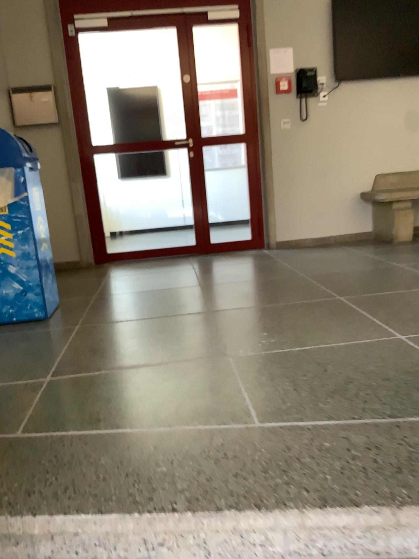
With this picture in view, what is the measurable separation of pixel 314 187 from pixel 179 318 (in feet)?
8.55

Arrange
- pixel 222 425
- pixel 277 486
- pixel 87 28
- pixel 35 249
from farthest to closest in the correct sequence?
pixel 87 28 > pixel 35 249 > pixel 222 425 > pixel 277 486

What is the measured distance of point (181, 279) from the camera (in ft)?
11.2

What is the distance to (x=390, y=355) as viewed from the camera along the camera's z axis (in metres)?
1.76

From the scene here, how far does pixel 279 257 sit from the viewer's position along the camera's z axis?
393cm

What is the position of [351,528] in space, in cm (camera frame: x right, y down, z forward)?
(32, 57, 104)

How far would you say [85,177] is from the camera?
4324 millimetres

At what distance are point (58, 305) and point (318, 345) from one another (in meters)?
1.69

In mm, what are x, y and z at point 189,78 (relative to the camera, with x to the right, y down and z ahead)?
(-171, -1786, 4309)

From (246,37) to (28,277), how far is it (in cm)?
303

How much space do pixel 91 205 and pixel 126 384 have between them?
295 cm

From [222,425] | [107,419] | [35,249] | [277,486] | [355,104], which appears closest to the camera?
[277,486]

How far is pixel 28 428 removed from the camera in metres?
1.47

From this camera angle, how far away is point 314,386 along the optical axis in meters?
1.57

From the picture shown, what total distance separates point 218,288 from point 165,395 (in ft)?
4.83

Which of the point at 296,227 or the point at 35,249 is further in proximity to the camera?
the point at 296,227

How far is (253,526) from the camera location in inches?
41.7

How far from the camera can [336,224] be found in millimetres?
4609

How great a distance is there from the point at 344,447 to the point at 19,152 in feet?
7.36

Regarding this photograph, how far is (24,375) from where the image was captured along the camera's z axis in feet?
6.16

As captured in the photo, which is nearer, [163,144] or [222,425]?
[222,425]

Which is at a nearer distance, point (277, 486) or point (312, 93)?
point (277, 486)

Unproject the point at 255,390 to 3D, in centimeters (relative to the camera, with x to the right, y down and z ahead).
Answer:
(16, 40, 159)
